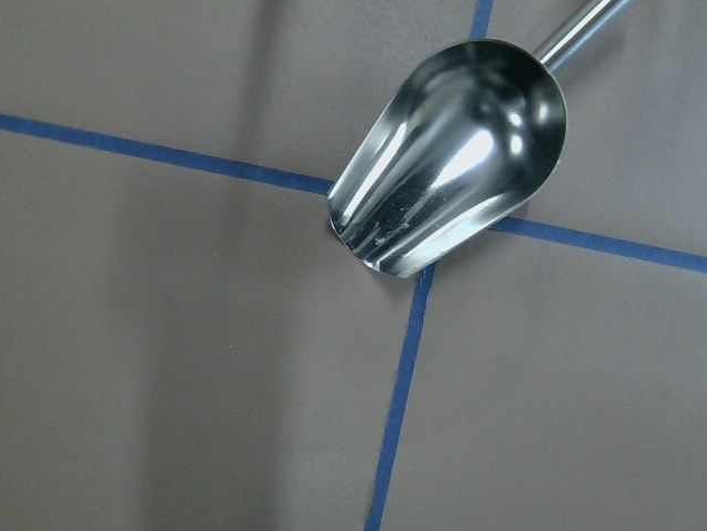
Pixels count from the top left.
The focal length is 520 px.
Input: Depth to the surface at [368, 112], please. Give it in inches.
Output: about 12.8 inches
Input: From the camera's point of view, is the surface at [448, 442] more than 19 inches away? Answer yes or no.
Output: no
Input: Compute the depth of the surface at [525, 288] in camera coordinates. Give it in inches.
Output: about 13.0 inches
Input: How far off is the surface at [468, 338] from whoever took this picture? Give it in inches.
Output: about 13.0 inches
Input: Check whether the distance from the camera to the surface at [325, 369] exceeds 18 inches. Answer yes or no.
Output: no
